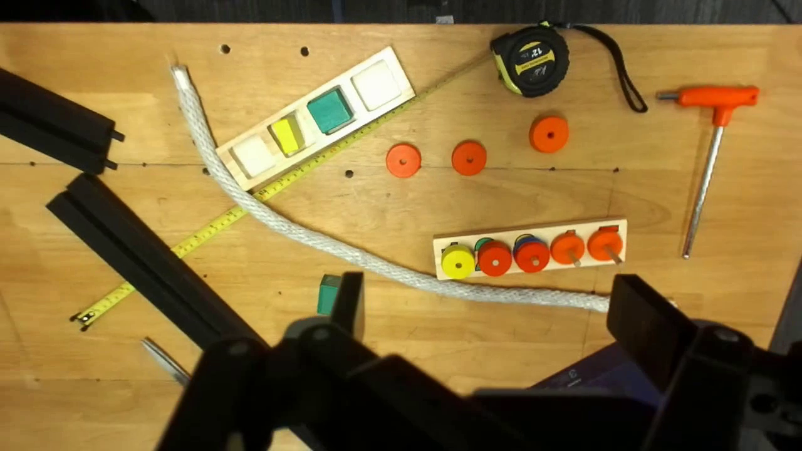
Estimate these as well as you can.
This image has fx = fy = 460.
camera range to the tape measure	421 mm
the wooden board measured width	54 mm
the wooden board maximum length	212 mm
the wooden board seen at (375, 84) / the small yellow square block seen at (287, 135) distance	103 mm
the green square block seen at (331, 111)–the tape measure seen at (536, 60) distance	201 mm
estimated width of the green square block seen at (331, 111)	38 mm
